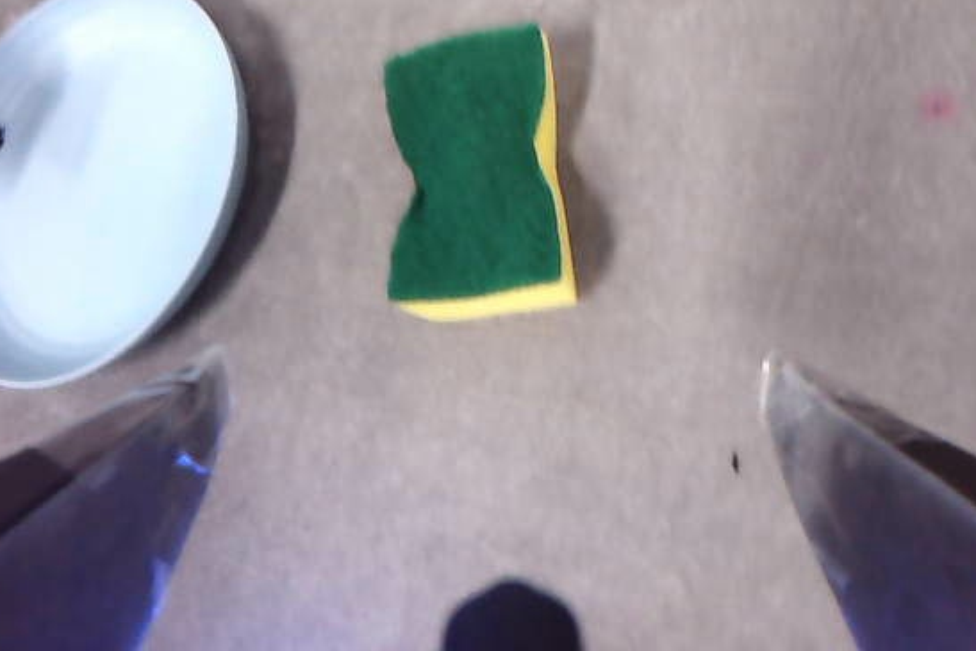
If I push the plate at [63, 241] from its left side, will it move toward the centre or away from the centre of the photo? toward the centre
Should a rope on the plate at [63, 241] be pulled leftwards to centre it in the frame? no
